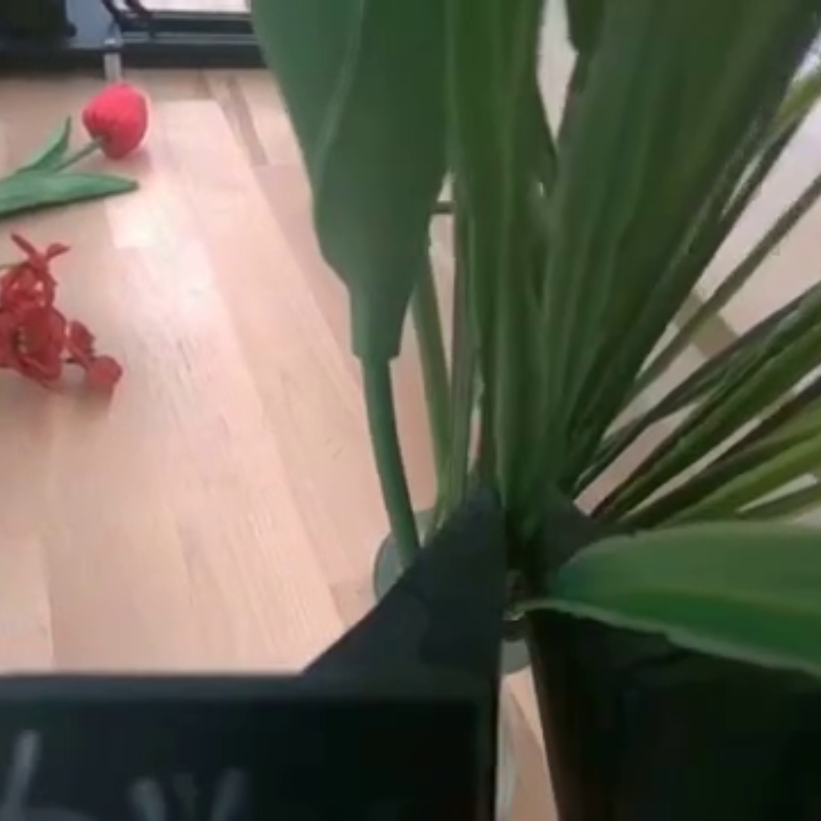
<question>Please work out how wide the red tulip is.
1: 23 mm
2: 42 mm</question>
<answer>2</answer>
